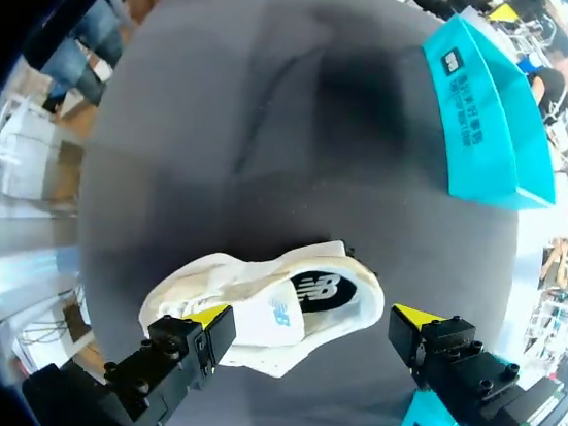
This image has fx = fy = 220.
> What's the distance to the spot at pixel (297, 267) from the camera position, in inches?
7 inches or so.
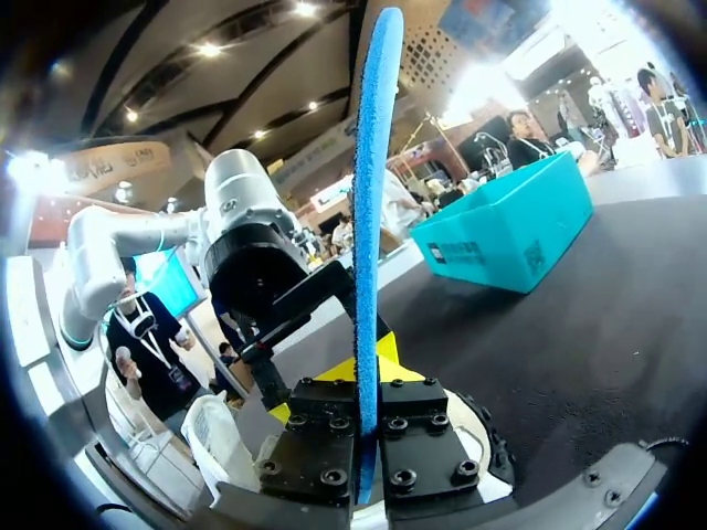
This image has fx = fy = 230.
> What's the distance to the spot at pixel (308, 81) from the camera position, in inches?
173 inches or so.
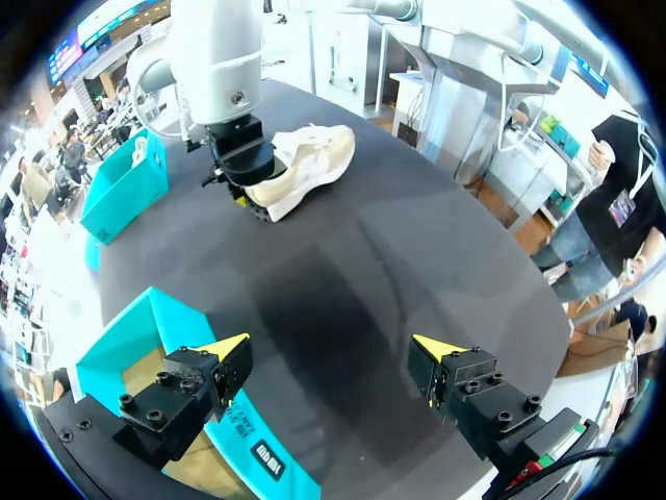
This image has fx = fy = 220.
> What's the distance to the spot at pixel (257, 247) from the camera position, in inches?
16 inches or so.
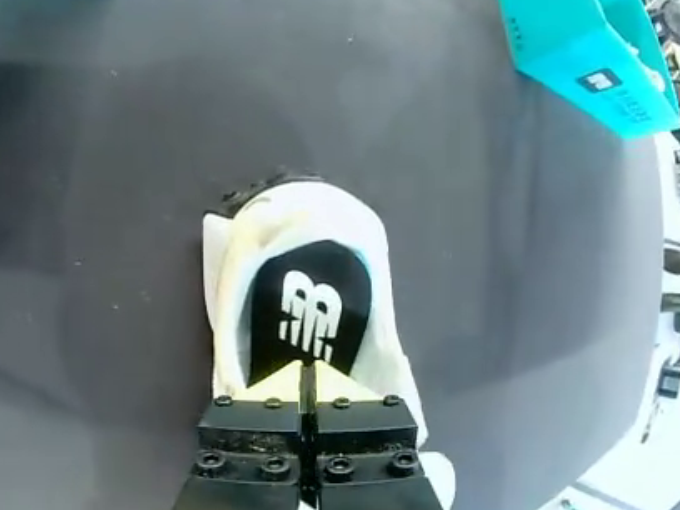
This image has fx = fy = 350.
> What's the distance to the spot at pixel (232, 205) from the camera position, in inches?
9 inches or so.
